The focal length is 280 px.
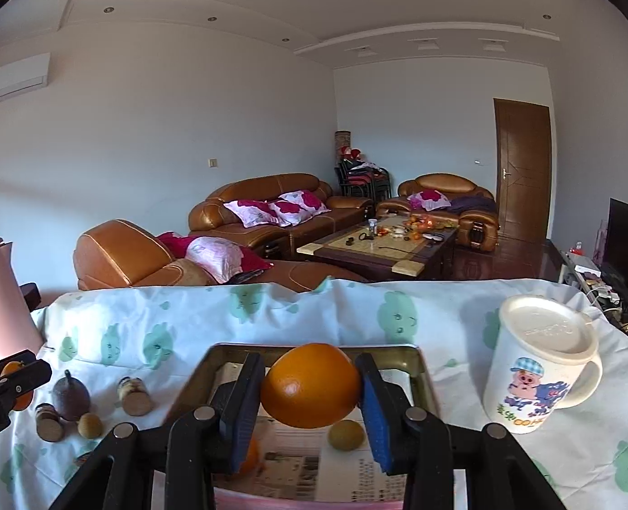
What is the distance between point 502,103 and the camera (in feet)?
9.622

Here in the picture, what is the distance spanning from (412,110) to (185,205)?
3.486 metres

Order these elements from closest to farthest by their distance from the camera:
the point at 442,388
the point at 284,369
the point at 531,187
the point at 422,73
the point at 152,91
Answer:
the point at 284,369
the point at 442,388
the point at 152,91
the point at 531,187
the point at 422,73

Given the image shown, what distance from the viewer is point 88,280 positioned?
1315 millimetres

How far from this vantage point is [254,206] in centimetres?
246.8

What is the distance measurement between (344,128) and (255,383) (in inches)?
191.45

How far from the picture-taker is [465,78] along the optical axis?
10.146 feet

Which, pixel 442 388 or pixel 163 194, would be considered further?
pixel 163 194

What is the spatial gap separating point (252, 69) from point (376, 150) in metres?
2.286

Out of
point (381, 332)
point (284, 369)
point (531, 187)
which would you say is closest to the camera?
point (284, 369)

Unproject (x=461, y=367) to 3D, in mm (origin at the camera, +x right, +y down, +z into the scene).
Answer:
(155, 112, 242)

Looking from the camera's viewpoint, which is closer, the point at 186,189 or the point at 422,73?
the point at 186,189

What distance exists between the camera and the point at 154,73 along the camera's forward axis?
1.940 meters

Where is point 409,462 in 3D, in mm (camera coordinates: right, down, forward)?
(27, 55, 57)

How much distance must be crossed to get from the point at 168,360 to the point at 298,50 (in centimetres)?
434.4

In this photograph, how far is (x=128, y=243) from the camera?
3.612 ft

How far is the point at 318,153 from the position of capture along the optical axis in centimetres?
412.0

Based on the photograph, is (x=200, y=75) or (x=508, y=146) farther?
(x=508, y=146)

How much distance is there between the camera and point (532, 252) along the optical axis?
9.696 feet

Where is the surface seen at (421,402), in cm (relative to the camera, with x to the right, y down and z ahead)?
(9.5, 12.6, 20.4)

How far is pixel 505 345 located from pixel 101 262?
4.851ft

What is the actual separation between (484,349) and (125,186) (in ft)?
8.575

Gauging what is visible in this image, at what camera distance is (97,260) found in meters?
1.089
